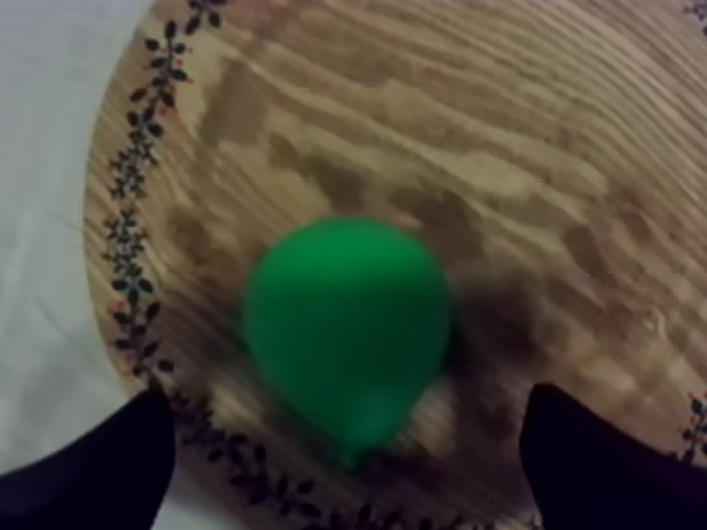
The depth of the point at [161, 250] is 23.2 centimeters.
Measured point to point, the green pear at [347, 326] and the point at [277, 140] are 8.7 centimeters apart.
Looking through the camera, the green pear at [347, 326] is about 19.1 centimeters away.
